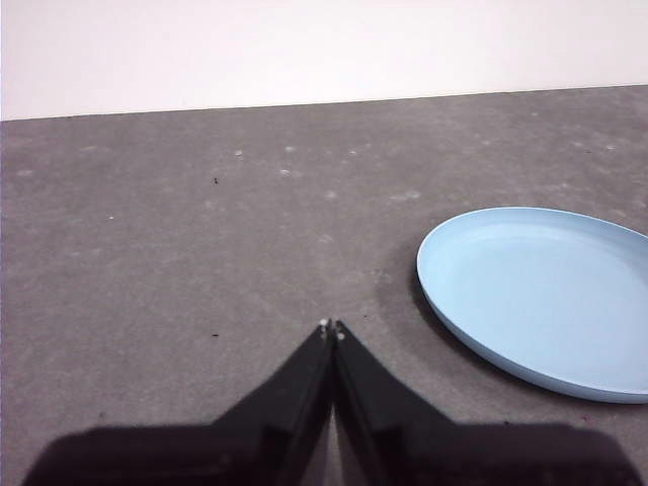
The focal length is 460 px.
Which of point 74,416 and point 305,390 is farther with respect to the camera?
point 74,416

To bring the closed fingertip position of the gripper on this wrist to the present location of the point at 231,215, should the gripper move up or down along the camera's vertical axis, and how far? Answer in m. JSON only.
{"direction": "up", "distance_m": 0.054}

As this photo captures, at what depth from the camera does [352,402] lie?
0.089 metres

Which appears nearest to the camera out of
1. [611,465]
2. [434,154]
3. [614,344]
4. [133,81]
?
[611,465]

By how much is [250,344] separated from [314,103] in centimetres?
55.2

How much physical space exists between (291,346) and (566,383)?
0.514 ft

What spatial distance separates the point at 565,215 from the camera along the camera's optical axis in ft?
1.295

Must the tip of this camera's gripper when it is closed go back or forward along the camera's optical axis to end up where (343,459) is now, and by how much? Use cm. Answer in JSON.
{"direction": "back", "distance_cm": 2.7}

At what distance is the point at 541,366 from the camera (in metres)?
0.277

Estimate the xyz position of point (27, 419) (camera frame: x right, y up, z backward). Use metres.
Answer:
(-0.162, -0.094, -0.246)

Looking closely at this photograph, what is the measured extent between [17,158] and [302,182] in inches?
13.69

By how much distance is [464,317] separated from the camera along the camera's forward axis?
313mm

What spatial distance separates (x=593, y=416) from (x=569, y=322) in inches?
2.91

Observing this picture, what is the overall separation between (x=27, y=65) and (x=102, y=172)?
0.889 feet

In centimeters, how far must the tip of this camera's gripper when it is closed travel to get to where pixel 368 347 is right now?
16.6

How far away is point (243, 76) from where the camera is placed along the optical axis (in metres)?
0.716

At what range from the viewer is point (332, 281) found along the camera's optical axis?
35.1 centimetres

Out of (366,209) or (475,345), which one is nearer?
(475,345)

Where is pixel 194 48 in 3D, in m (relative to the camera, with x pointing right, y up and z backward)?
(-0.201, 0.288, -0.680)

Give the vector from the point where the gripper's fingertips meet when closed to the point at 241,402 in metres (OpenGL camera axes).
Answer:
(-0.017, -0.003, 0.046)

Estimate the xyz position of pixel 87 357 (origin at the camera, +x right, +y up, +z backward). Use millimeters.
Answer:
(-149, -70, -283)

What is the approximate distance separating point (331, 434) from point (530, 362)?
129mm

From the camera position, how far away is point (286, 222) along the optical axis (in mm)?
429

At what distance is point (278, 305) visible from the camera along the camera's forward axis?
0.326 metres

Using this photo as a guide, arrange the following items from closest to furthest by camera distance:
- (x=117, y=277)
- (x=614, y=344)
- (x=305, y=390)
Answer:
1. (x=305, y=390)
2. (x=614, y=344)
3. (x=117, y=277)

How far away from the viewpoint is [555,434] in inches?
2.19

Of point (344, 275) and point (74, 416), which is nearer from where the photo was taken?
point (74, 416)
